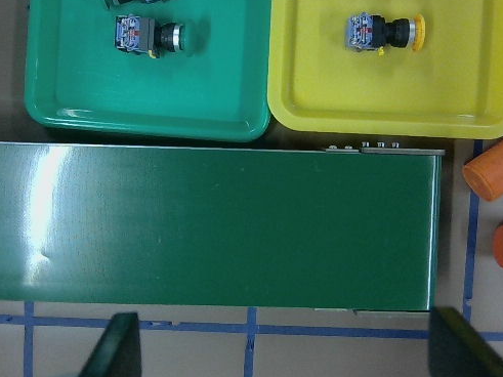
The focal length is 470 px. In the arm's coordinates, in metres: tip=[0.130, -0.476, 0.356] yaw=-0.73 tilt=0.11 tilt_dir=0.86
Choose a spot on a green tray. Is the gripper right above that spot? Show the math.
Green tray: at (223, 78)
Going straight down, the gripper lands at: (260, 213)
Gap right in the picture ≈ -0.036 m
Gap up in the picture ≈ 0.139 m
Picture right, in the arm's axes = (cos(yaw), sin(yaw)) = (cos(-0.73), sin(-0.73)) = (0.745, -0.667)
Picture up, in the arm's axes = (-sin(yaw), cos(yaw)) = (0.667, 0.745)
Move = gap right × picture right + gap up × picture up = -0.036 × (0.745, -0.667) + 0.139 × (0.667, 0.745) = (0.066, 0.128) m
Goal = tip + move = (0.130, -0.476) + (0.066, 0.128) = (0.196, -0.348) m
Distance to move = √(0.066² + 0.128²) = 0.144 m
Lined up (within 0.02 m)? 0.144 ≥ 0.02, so no
